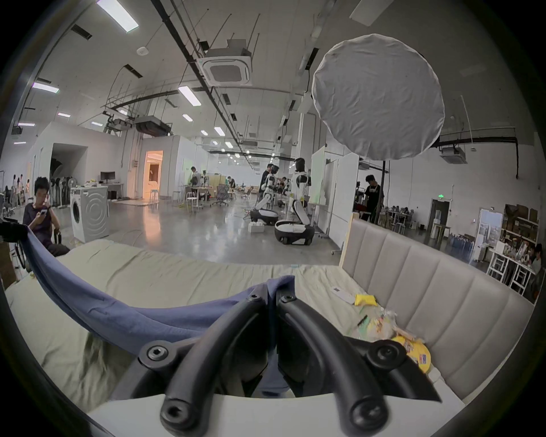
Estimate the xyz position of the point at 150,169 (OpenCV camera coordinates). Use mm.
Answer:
(-5684, -2282, 5850)

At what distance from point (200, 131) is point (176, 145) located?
1.608m

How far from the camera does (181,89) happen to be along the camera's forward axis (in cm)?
276.8

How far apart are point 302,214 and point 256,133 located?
248.29 inches

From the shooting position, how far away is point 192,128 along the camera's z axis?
635.1 cm

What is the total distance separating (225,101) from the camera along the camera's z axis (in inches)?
225.55

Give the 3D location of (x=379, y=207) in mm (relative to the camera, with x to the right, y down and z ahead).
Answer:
(875, -90, 1149)

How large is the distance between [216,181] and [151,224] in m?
3.939

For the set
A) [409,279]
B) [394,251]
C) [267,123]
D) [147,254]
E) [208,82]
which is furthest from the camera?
[267,123]

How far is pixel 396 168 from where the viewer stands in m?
6.277

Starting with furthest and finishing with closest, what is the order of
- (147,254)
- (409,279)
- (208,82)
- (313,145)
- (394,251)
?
(313,145), (208,82), (147,254), (394,251), (409,279)

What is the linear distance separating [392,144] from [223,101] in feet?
24.579

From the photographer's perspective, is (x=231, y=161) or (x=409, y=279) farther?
(x=231, y=161)

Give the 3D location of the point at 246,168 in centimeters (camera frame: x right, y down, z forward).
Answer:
(-123.8, -231.1, 706.9)

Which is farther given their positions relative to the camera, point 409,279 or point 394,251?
point 394,251

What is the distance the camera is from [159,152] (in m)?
5.619

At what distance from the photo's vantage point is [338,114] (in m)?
0.835

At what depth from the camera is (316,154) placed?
4.057 meters

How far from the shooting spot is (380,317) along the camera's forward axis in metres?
0.470

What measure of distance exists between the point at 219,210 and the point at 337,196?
389.4cm

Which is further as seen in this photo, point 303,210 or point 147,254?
point 303,210

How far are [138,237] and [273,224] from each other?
2984mm

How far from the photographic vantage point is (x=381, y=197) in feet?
3.716
